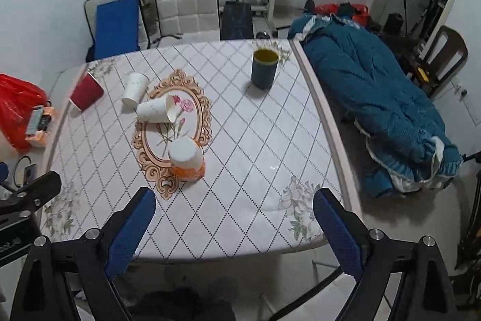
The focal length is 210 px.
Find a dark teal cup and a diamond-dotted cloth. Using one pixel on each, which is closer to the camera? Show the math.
Dark teal cup: at (264, 59), depth ~ 55.6 cm
Diamond-dotted cloth: at (268, 156), depth ~ 49.1 cm
Comparison: 49.1 < 55.6
Closer to the camera: diamond-dotted cloth
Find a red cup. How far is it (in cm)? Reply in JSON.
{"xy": [88, 91], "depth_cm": 53.3}
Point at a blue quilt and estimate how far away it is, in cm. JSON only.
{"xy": [402, 126], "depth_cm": 84.1}
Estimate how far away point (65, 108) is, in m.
0.565
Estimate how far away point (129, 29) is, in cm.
102.7
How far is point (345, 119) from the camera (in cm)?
143.4
